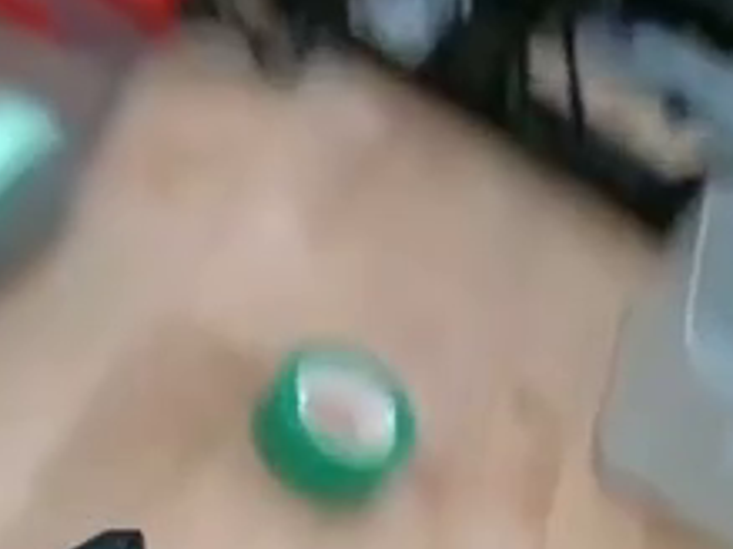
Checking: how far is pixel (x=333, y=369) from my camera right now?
17.0 inches
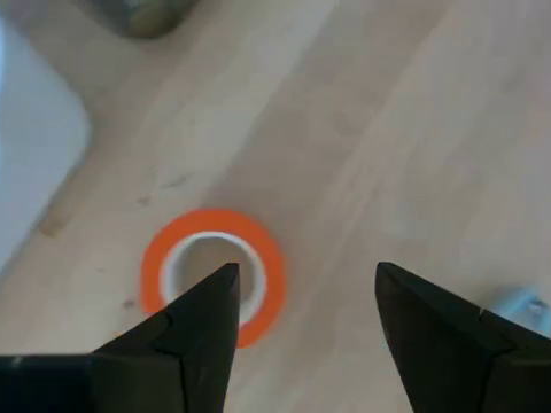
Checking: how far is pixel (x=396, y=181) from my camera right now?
7.4 inches
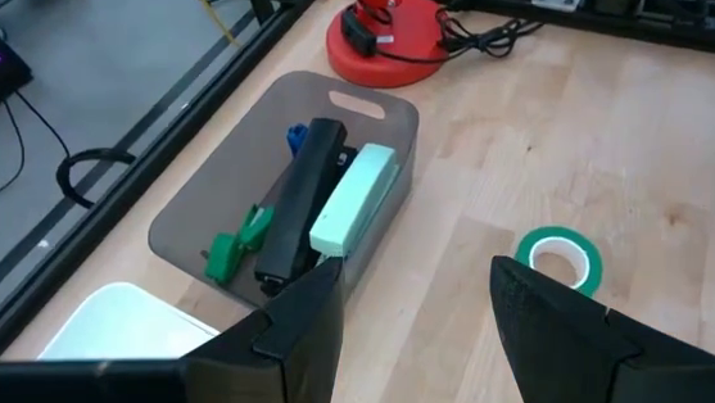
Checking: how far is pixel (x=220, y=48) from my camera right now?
80.2 inches
